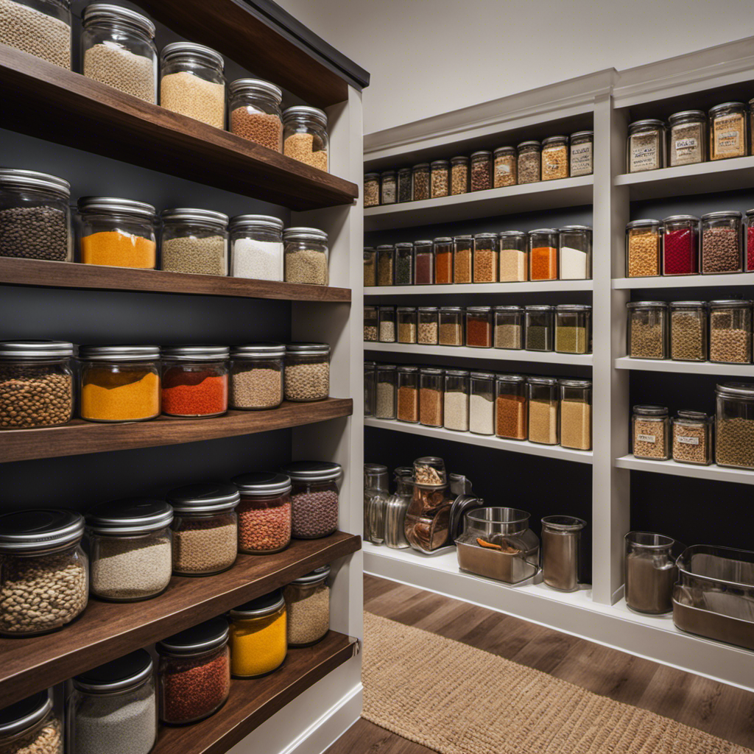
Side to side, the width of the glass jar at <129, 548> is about 0.117 m.
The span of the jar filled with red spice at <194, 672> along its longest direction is 0.161 m.
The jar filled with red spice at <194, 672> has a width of 0.107 m.
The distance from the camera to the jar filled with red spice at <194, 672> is 1.220 m.
